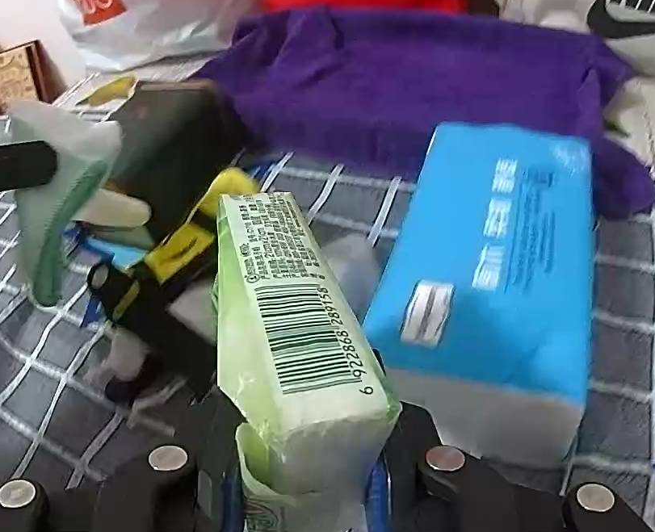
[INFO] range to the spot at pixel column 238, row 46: 0.447 m
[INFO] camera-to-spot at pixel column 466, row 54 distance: 0.419 m
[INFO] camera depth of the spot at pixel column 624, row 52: 0.355 m
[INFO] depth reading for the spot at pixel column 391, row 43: 0.453 m
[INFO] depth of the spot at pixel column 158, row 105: 0.329 m
